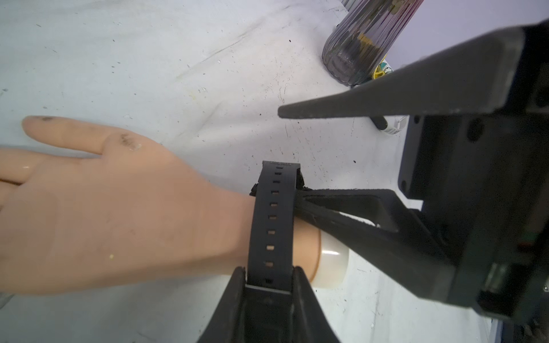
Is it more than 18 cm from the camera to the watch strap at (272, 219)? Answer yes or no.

No.

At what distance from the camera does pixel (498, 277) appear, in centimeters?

~7.4 cm.

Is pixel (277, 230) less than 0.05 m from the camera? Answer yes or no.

No.

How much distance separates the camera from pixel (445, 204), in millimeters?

~82 mm.

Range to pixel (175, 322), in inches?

~4.7 in.

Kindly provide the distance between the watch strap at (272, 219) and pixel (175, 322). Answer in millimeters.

~91 mm.

